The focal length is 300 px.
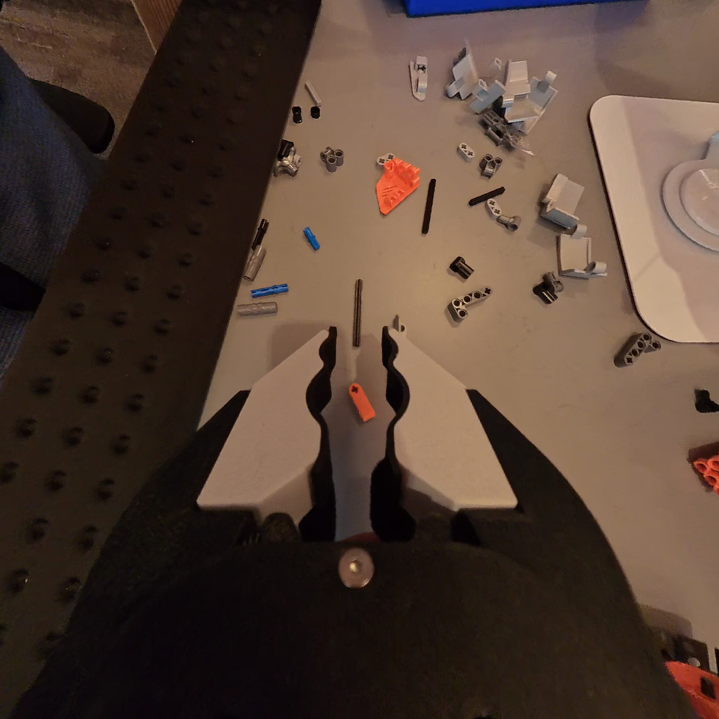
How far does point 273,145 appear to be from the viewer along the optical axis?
217mm

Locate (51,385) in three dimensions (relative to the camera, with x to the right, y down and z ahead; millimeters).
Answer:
(-161, 14, 158)

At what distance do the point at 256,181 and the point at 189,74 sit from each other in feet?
0.304

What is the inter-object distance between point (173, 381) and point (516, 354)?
0.704ft

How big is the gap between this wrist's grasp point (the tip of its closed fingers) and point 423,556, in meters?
0.113

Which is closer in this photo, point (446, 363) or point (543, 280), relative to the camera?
point (446, 363)

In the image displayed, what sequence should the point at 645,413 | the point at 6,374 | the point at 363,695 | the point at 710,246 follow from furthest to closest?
the point at 710,246 → the point at 645,413 → the point at 6,374 → the point at 363,695

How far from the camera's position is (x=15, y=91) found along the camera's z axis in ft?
0.614

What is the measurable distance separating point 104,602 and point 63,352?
0.556ft

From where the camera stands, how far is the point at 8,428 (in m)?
0.151

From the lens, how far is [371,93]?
0.819ft

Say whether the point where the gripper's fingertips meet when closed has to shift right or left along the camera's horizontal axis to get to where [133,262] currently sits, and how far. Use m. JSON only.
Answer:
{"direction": "left", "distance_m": 0.133}

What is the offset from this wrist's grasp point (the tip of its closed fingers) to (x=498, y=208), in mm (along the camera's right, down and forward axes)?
(105, -100, 76)

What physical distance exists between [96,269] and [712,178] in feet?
1.479

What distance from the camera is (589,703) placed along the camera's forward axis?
0.122 ft

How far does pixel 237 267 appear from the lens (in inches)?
7.67

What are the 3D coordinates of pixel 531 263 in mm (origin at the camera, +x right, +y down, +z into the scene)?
(128, -72, 225)

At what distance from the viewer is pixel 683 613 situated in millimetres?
177

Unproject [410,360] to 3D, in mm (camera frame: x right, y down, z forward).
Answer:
(18, 0, 107)

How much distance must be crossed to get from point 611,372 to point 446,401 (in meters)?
0.191

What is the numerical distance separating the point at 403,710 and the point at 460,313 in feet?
0.643

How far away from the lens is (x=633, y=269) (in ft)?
0.744

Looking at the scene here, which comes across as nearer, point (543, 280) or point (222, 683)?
point (222, 683)

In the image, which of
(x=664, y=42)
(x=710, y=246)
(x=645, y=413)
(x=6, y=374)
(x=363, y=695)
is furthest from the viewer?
(x=664, y=42)

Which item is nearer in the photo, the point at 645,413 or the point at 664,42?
the point at 645,413

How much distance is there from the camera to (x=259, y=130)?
0.684ft

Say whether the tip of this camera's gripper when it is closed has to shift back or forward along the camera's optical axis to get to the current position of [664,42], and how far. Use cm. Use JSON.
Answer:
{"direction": "forward", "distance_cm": 14.2}
